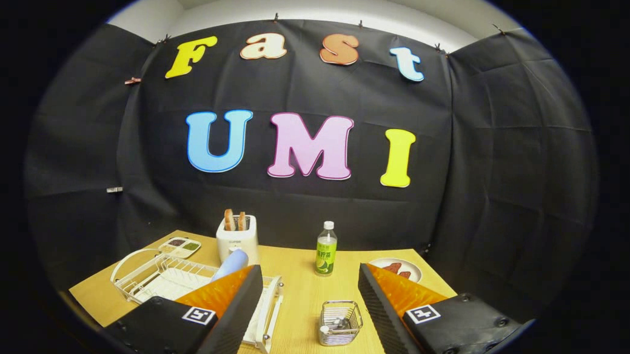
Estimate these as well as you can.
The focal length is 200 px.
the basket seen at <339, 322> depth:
12.4 in
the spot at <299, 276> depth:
21.6 in
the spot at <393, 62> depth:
31.3 in
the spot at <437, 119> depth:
33.0 in
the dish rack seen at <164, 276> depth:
15.5 in
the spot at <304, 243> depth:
33.2 in
